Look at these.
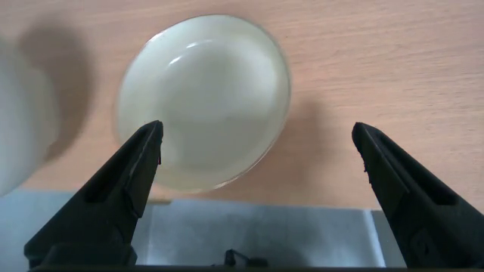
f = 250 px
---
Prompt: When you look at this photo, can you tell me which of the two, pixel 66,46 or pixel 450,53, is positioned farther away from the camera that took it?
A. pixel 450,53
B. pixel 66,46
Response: B

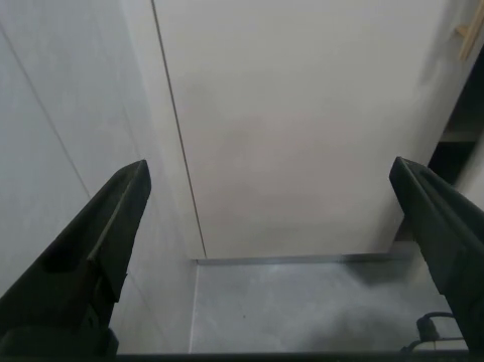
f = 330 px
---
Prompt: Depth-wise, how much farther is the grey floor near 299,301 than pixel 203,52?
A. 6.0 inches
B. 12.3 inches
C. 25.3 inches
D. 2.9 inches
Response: B

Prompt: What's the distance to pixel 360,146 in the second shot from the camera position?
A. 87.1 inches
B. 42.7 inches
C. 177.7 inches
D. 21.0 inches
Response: D

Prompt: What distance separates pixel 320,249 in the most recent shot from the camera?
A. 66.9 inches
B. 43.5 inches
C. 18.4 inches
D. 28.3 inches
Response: D

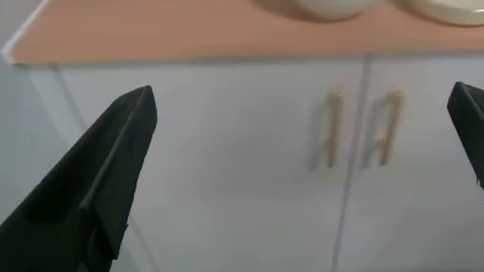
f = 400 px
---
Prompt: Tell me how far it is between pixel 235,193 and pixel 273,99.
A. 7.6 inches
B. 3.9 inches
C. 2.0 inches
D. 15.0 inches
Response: A

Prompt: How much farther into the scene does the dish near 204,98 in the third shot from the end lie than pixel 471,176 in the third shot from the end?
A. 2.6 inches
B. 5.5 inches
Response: A

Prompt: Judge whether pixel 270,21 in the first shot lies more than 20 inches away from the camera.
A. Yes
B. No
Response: B

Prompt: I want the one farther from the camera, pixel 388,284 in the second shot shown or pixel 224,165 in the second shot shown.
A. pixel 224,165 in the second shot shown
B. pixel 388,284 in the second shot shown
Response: B

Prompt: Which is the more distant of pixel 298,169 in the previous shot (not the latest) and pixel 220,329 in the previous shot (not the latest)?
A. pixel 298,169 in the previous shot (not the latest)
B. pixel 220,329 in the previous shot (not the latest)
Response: B

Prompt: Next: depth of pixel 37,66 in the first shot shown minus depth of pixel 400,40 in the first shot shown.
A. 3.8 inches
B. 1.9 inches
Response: A

